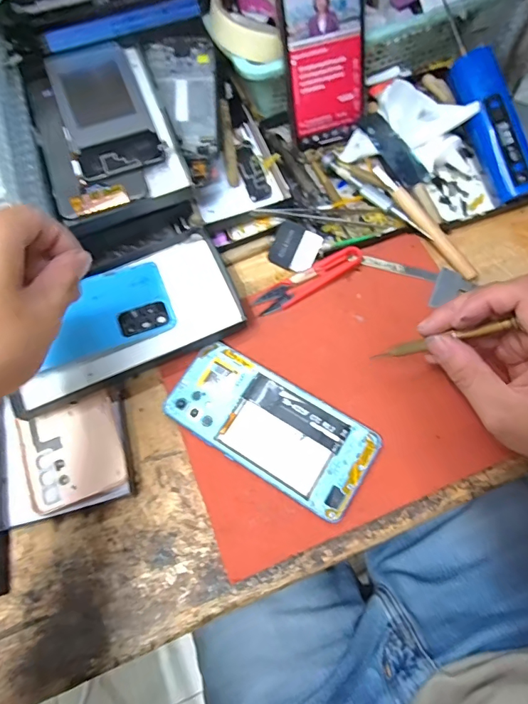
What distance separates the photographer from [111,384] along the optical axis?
351 mm

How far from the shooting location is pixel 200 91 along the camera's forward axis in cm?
40.0

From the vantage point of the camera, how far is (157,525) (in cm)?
31.8

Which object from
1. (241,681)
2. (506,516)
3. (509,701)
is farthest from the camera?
(506,516)

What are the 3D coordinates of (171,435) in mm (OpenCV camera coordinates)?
(-72, 65, 342)

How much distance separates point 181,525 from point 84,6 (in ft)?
1.43

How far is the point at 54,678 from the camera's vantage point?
28.9 cm

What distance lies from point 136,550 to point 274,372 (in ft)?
0.53

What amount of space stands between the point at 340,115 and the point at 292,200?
9.6cm

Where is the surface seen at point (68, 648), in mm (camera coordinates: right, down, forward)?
(-132, 200, 295)

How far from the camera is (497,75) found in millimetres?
364

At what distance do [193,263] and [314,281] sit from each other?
105 millimetres

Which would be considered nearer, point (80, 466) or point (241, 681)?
point (80, 466)

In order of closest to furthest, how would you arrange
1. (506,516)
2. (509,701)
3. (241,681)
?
(509,701)
(241,681)
(506,516)

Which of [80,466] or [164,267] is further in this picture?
[164,267]

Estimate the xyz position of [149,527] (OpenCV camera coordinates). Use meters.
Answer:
(-0.083, 0.128, 0.318)

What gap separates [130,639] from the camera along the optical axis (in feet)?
0.96

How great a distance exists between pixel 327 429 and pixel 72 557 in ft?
0.68

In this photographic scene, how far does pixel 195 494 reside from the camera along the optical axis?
0.33m

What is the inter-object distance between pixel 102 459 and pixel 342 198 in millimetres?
307

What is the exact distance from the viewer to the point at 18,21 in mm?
362

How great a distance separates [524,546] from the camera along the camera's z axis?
44.2cm

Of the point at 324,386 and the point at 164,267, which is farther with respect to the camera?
the point at 164,267
